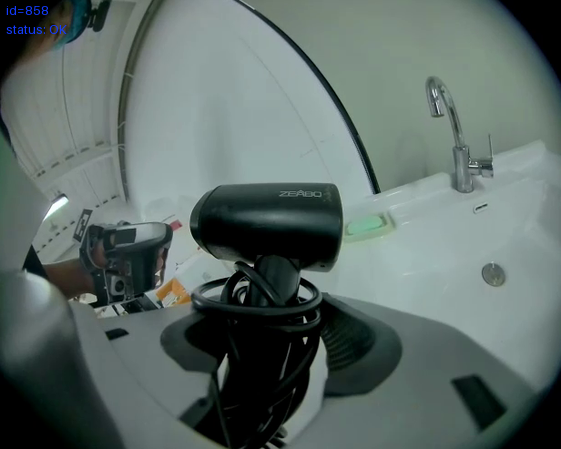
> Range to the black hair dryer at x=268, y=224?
9.8 centimetres
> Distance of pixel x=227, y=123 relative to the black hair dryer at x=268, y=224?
53.6 centimetres
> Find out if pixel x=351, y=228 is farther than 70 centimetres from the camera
no
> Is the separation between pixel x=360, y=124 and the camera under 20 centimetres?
no
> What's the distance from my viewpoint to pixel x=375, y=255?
25.1 centimetres
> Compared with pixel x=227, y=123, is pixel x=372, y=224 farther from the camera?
no
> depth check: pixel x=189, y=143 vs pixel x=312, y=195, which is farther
pixel x=189, y=143
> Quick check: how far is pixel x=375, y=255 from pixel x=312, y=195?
24.9 centimetres
